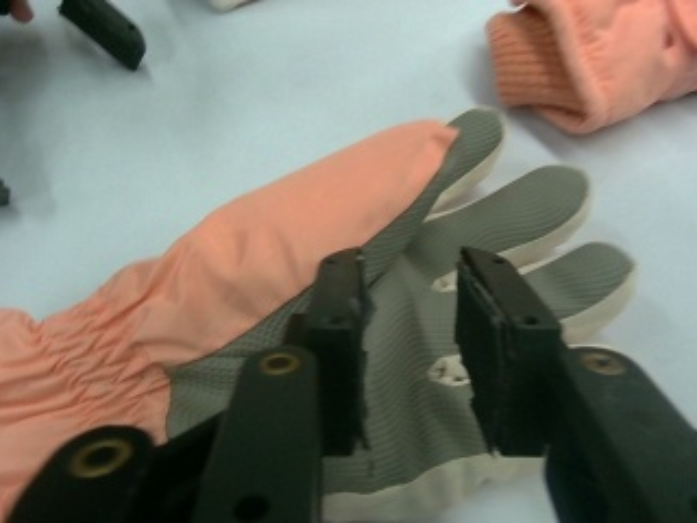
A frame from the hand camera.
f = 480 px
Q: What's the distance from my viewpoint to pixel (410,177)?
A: Estimated at 17 cm.
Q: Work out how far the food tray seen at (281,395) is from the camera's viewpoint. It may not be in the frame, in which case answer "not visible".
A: not visible
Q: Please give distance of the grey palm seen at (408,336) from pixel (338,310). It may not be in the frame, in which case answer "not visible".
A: That's roughly 8 cm.
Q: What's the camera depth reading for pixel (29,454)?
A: 14 cm or so.
